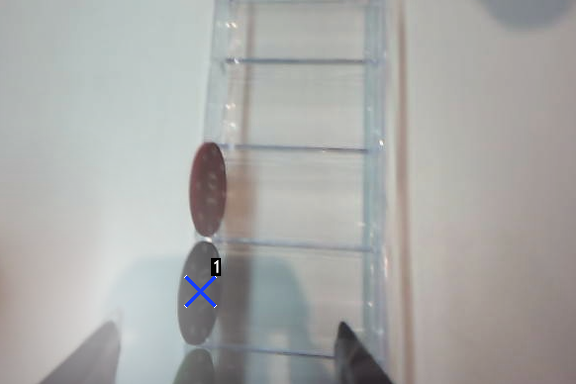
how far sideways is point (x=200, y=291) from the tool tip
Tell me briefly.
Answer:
0.7 inches left, roughly.
